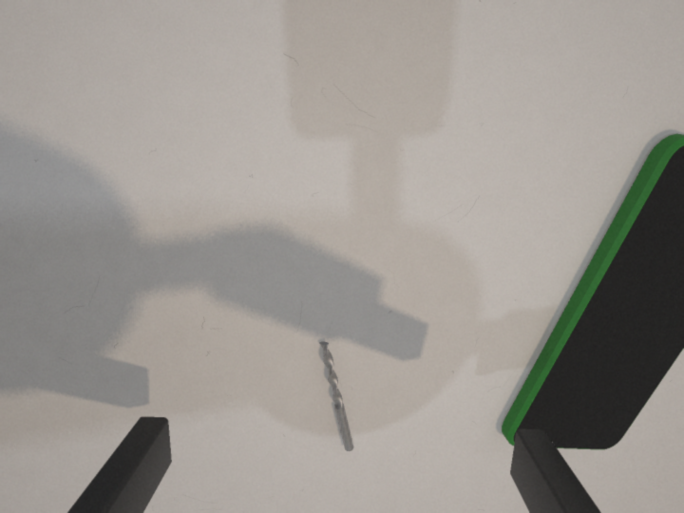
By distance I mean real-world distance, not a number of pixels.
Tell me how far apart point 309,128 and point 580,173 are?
99 millimetres

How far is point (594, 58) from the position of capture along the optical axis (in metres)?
0.138

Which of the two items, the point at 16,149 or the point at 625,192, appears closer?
the point at 16,149

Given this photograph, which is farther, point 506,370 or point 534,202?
point 506,370

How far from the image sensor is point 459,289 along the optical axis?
16.4 centimetres

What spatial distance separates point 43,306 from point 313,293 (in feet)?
0.269

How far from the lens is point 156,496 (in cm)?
17.2

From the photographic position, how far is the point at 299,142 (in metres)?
0.127

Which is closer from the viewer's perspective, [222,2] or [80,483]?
[222,2]

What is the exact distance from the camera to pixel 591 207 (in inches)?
6.38

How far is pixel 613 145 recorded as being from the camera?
153 mm

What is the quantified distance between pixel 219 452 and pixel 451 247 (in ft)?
0.392

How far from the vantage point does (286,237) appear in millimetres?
139

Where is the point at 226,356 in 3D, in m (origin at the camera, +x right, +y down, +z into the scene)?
(-0.041, 0.035, 0.152)

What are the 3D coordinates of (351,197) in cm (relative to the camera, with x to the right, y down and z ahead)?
(0.3, -1.9, 13.8)

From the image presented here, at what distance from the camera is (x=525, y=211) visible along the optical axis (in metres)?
0.156

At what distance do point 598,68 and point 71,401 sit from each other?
20.5 cm
